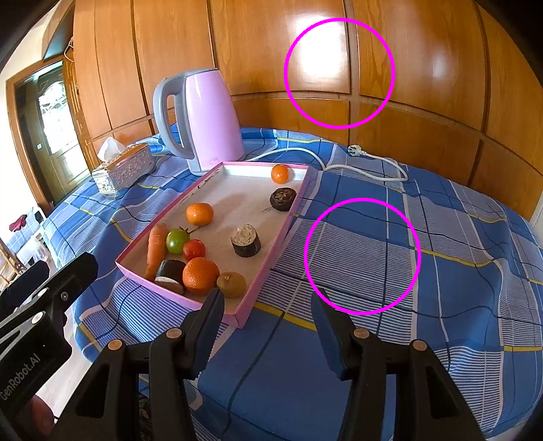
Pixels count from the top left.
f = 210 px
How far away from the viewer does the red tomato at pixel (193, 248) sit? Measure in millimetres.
236 mm

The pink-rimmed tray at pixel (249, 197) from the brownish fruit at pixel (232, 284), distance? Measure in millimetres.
188 mm

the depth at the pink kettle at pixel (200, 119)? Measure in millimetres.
362 mm

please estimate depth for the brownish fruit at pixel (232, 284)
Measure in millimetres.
194 mm

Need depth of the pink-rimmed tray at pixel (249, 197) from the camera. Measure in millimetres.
346 mm

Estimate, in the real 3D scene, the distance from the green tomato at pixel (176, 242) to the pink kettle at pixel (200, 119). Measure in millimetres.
271 mm

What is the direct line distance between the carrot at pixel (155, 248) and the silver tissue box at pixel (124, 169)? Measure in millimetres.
373 mm

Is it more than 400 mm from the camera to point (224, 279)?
No

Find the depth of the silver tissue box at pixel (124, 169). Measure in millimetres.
447 mm

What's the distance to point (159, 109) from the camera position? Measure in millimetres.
299 mm

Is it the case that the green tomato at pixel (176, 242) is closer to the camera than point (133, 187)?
Yes

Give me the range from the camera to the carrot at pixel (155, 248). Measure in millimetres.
239 mm

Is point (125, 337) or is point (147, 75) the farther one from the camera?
Point (147, 75)

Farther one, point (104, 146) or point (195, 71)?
Point (104, 146)

